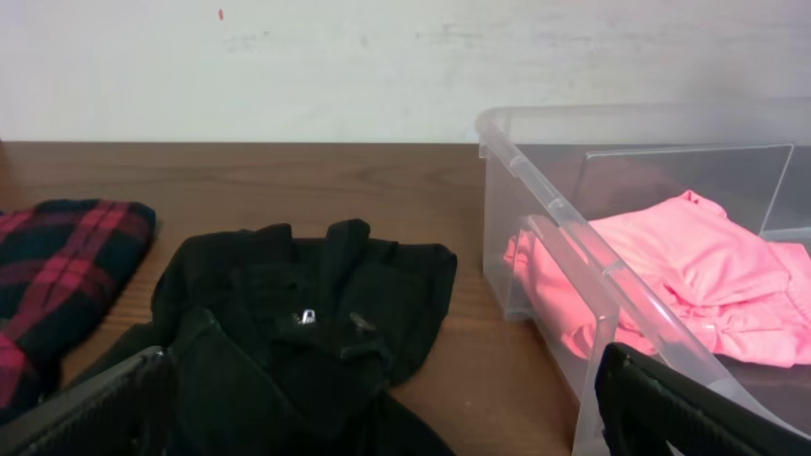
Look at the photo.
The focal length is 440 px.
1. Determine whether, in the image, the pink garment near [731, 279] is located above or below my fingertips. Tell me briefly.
The pink garment near [731, 279] appears above the fingertips in the image.
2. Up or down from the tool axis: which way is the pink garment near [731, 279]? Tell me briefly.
Move down.
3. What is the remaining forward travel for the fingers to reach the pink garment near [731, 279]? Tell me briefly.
Something like 15.7cm.
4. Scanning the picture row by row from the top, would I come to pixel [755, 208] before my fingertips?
Yes.
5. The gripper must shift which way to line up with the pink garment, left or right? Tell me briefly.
I'd say right.
